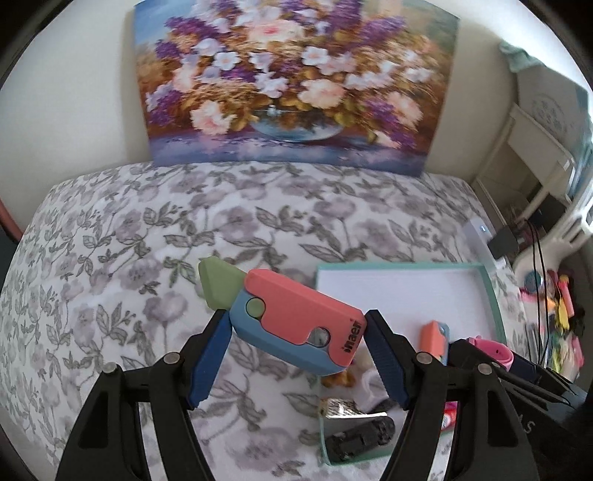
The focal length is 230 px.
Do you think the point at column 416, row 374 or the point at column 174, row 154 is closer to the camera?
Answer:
the point at column 416, row 374
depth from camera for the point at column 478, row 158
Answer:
45 cm
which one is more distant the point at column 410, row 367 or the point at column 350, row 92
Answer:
the point at column 350, row 92
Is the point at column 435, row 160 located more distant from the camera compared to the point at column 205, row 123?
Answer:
yep
